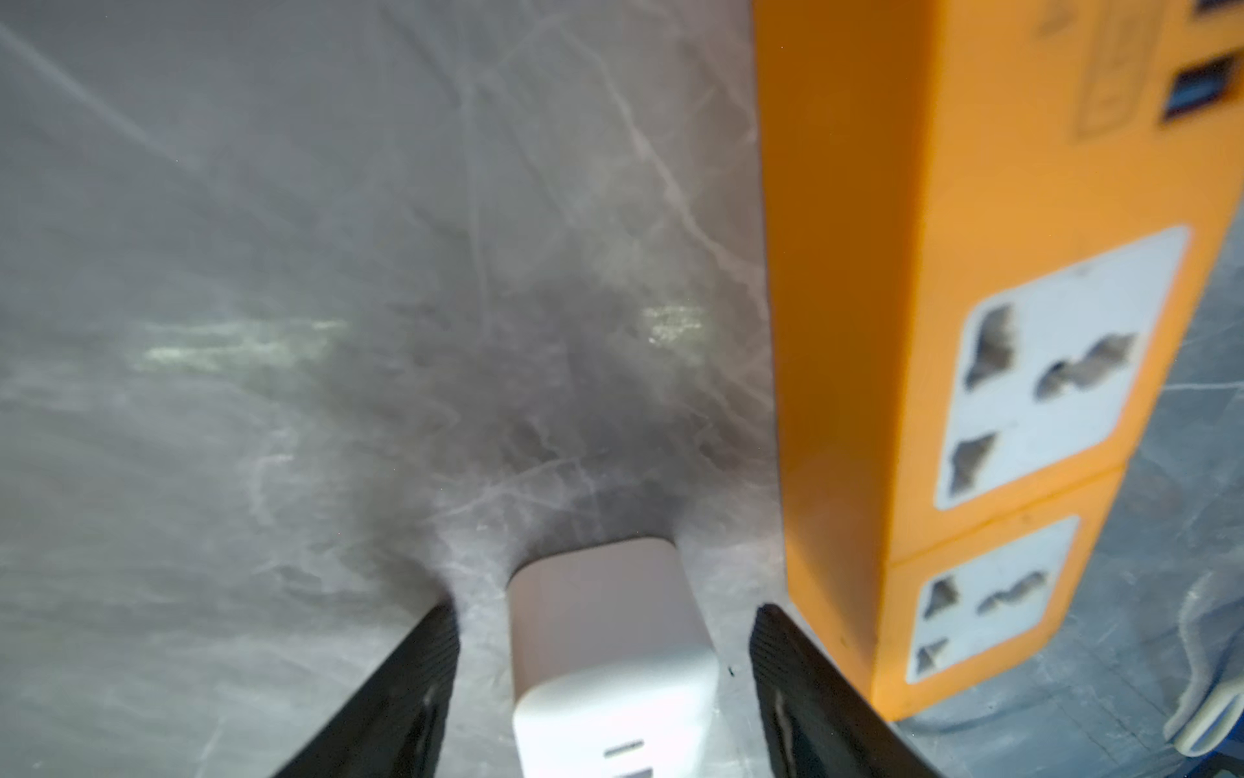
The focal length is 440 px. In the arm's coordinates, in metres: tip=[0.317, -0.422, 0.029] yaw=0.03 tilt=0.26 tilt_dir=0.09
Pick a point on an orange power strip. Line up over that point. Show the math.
Orange power strip: pixel (869, 338)
Going straight down, the gripper lands at: (608, 629)
Gap right in the picture ≈ 0.032 m
Gap up in the picture ≈ 0.066 m
Picture right, in the arm's axes = (cos(yaw), sin(yaw)) = (cos(0.03), sin(0.03)) = (1.000, 0.030)
Picture up, in the arm's axes = (-sin(yaw), cos(yaw)) = (-0.030, 1.000)
Move = gap right · picture right + gap up · picture up = 0.032 · (1.000, 0.030) + 0.066 · (-0.030, 1.000) = (0.030, 0.067) m
Target = tip + move = (0.317, -0.422) + (0.030, 0.067) = (0.347, -0.355) m
Length of the move = √(0.030² + 0.067²) = 0.073 m
Lined up to begin with (within 0.02 m)? 0.073 ≥ 0.02, so no
